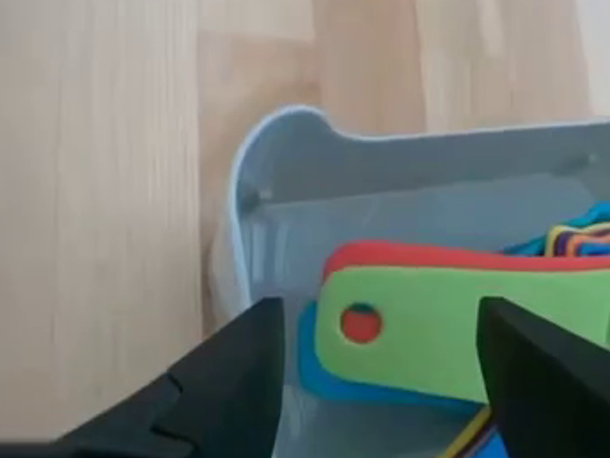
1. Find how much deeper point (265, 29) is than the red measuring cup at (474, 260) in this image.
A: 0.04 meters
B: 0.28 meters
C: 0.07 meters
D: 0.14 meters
C
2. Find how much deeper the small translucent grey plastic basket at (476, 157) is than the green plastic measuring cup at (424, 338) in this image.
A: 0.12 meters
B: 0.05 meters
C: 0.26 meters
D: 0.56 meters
B
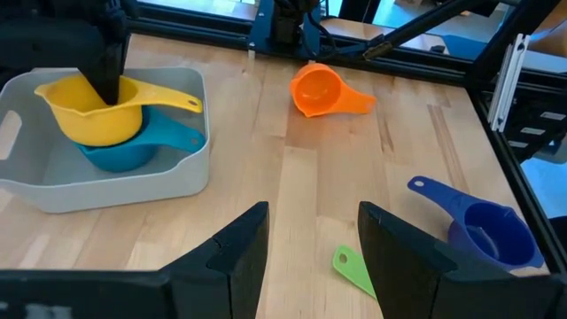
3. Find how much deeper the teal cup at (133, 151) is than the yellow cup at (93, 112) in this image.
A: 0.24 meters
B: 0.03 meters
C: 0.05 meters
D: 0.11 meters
C
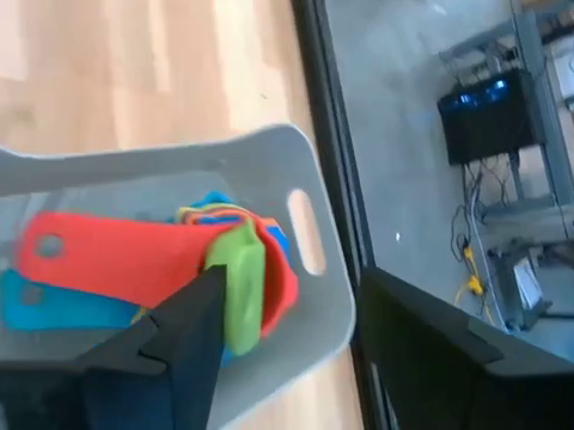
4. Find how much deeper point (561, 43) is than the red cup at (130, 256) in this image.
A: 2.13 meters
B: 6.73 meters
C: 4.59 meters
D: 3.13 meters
D
